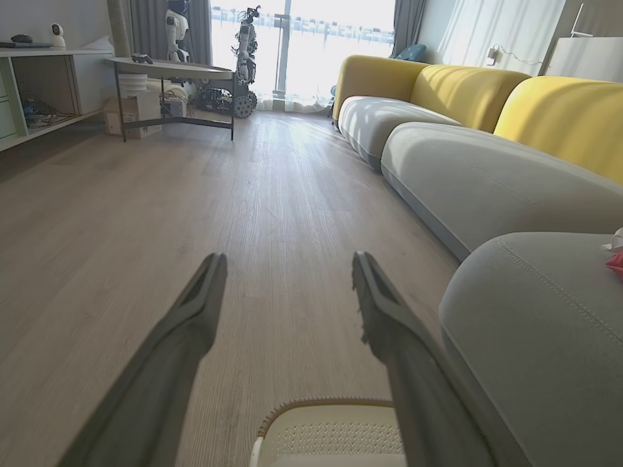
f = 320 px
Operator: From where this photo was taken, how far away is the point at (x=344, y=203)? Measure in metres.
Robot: That's 1.49 metres.
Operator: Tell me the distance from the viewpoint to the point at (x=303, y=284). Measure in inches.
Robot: The camera is 37 inches from the point at (x=303, y=284).
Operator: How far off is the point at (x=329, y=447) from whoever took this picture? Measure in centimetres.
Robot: Approximately 47 centimetres.
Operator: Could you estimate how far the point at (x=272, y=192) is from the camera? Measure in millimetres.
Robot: 1496 millimetres, roughly.
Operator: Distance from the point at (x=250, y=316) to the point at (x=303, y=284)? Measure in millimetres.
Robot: About 195 millimetres, straight-line.
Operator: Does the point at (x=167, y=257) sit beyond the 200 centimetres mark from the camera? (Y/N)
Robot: N
